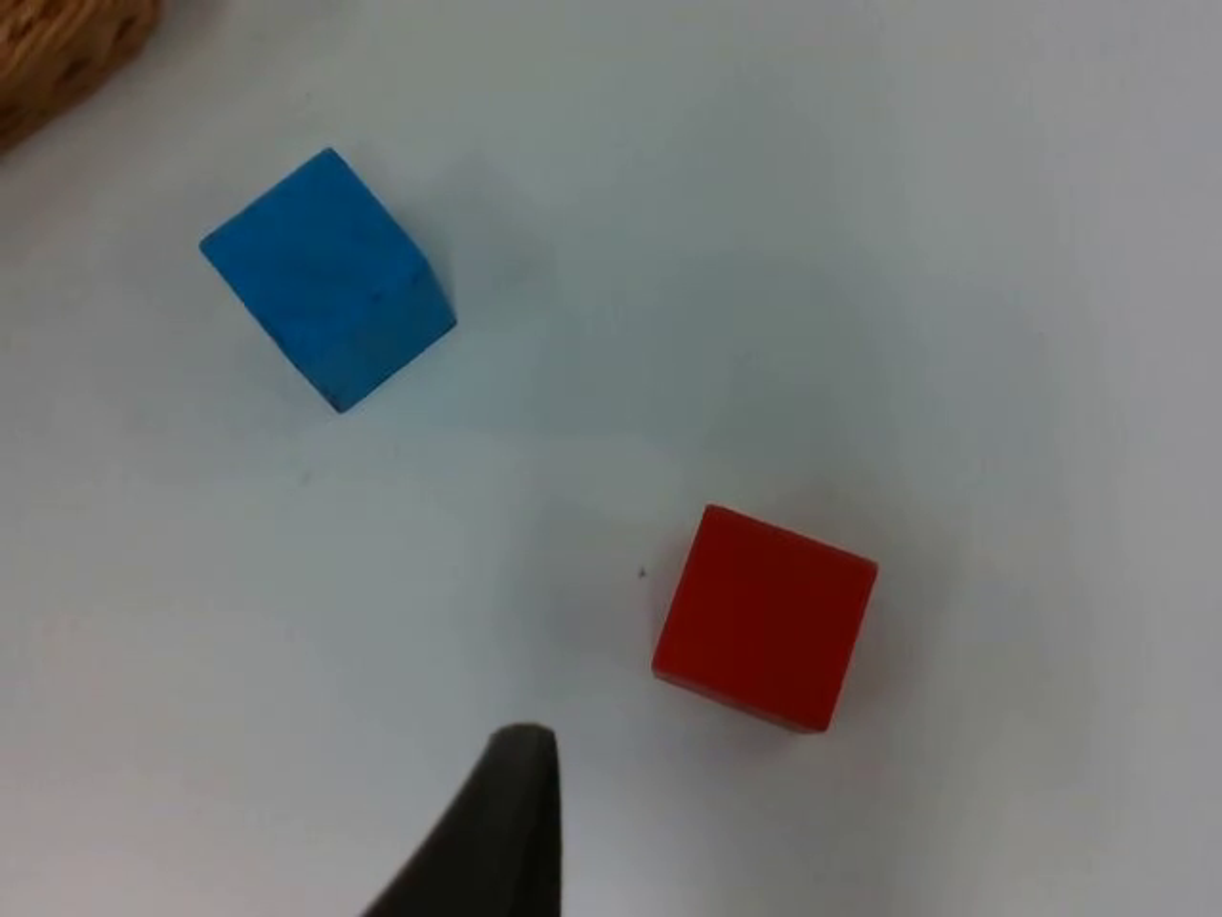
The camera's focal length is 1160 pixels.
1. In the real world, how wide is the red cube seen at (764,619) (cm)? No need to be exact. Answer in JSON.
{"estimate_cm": 5}
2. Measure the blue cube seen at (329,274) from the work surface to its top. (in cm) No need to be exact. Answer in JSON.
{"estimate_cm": 5}
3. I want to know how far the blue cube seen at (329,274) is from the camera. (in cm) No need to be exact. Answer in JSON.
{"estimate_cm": 34}
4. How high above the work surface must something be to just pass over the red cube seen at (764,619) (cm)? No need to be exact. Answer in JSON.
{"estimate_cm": 5}
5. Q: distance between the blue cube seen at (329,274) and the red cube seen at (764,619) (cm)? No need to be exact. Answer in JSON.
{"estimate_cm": 16}
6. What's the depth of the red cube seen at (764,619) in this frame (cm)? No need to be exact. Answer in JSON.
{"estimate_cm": 31}
